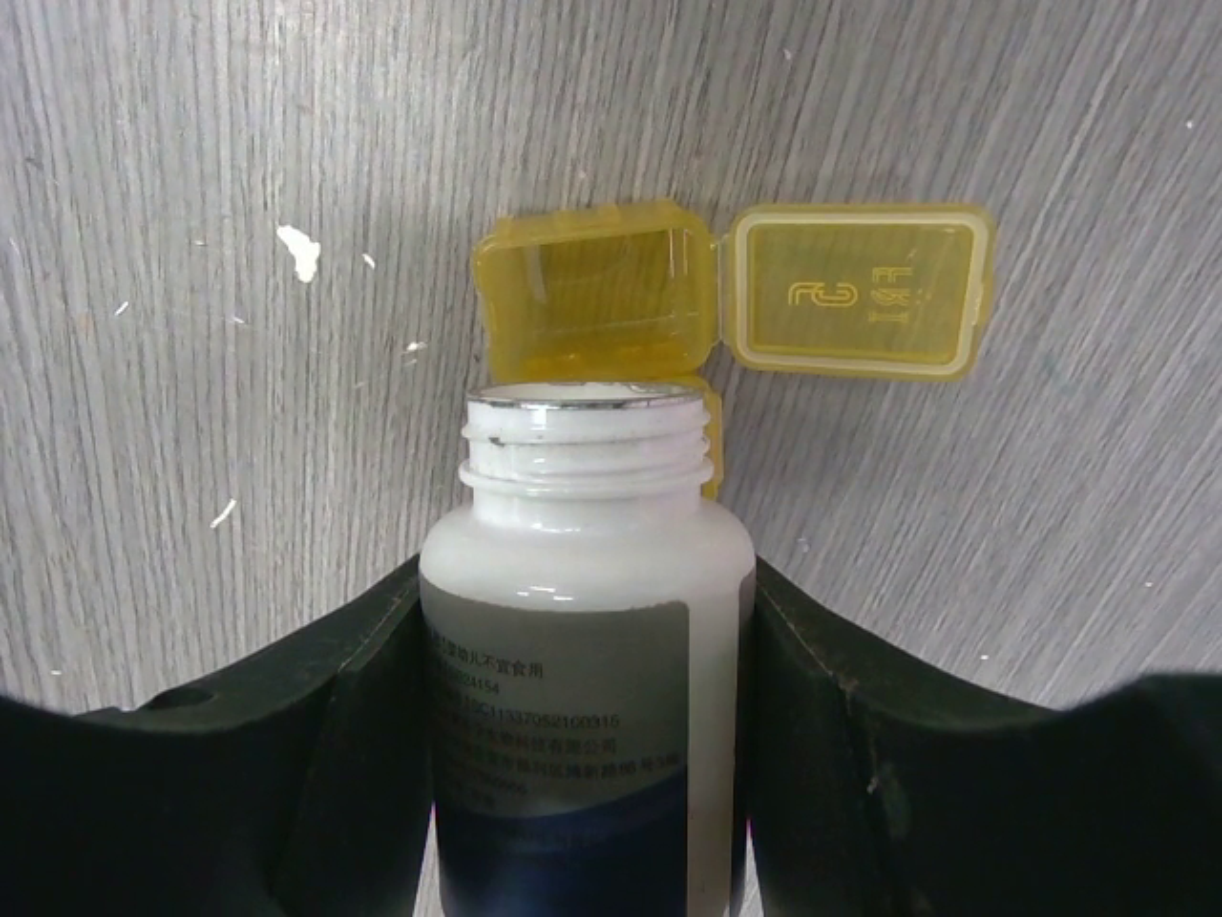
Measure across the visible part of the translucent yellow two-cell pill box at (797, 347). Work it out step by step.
True size ≈ 8.1 cm
Opposite edges: (490, 344), (977, 350)
Size in pixels = √((977 − 490)² + (350 − 344)²) = 487 px
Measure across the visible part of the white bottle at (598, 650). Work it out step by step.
True size ≈ 4.2 cm
Opposite edges: (430, 650), (739, 650)
Size in pixels = 739 − 430 = 309 px
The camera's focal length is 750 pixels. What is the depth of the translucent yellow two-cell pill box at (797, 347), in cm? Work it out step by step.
Depth = focal length × true size ÷ size in pixels = 750 × 8.1 ÷ 487 = 12.5 cm
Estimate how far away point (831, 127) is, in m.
0.137
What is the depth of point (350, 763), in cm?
8.4
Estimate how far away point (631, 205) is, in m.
0.135
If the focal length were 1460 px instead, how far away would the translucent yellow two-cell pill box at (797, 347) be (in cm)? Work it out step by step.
Depth = focal length × true size ÷ size in pixels = 1460 × 8.1 ÷ 487 = 24.3 cm
